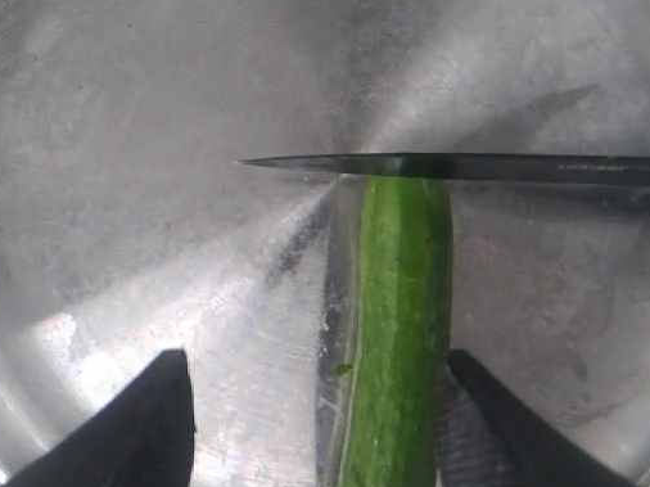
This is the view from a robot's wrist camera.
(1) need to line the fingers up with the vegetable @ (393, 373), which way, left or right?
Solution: Right
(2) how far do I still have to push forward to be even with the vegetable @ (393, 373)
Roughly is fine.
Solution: Roughly 3cm
